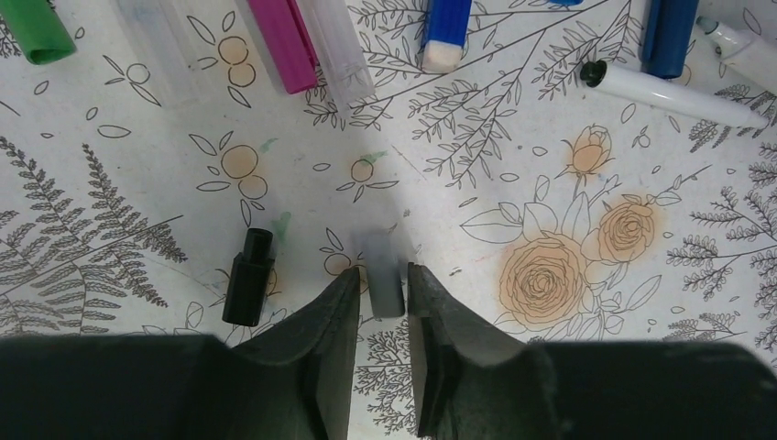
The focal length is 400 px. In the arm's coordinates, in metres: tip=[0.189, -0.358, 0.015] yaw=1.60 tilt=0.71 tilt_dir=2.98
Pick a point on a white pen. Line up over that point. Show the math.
White pen: pixel (624, 82)
Spot straight below the gripper: (383, 271)
Offset right in the picture ≈ 0.087 m
Offset up in the picture ≈ 0.070 m
Picture right, in the arm's axes = (cos(yaw), sin(yaw)) = (cos(1.60), sin(1.60)) = (-0.029, 1.000)
Picture up, in the arm's axes = (-sin(yaw), cos(yaw)) = (-1.000, -0.029)
Move = offset right · picture right + offset up · picture up = 0.087 · (-0.029, 1.000) + 0.070 · (-1.000, -0.029) = (-0.073, 0.085) m
New position = tip + move = (0.189, -0.358) + (-0.073, 0.085) = (0.116, -0.273) m
Length of the move = √((-0.073)² + 0.085²) = 0.112 m
Lined up already (within 0.02 m)? 0.112 ≥ 0.02, so no
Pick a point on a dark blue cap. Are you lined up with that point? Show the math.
Dark blue cap: pixel (675, 27)
Spot straight below the gripper: (383, 271)
Offset right in the picture ≈ 0.105 m
Offset up in the picture ≈ 0.091 m
Picture right, in the arm's axes = (cos(yaw), sin(yaw)) = (cos(1.60), sin(1.60)) = (-0.029, 1.000)
Picture up, in the arm's axes = (-sin(yaw), cos(yaw)) = (-1.000, -0.029)
Move = offset right · picture right + offset up · picture up = 0.105 · (-0.029, 1.000) + 0.091 · (-1.000, -0.029) = (-0.094, 0.102) m
New position = tip + move = (0.189, -0.358) + (-0.094, 0.102) = (0.095, -0.256) m
Length of the move = √((-0.094)² + 0.102²) = 0.139 m
Lined up (within 0.02 m)? 0.139 ≥ 0.02, so no
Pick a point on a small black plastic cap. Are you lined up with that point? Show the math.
Small black plastic cap: pixel (595, 68)
Spot straight below the gripper: (383, 271)
Offset right in the picture ≈ 0.076 m
Offset up in the picture ≈ 0.076 m
Picture right, in the arm's axes = (cos(yaw), sin(yaw)) = (cos(1.60), sin(1.60)) = (-0.029, 1.000)
Picture up, in the arm's axes = (-sin(yaw), cos(yaw)) = (-1.000, -0.029)
Move = offset right · picture right + offset up · picture up = 0.076 · (-0.029, 1.000) + 0.076 · (-1.000, -0.029) = (-0.078, 0.074) m
New position = tip + move = (0.189, -0.358) + (-0.078, 0.074) = (0.111, -0.284) m
Length of the move = √((-0.078)² + 0.074²) = 0.108 m
Lined up (within 0.02 m)? 0.108 ≥ 0.02, so no
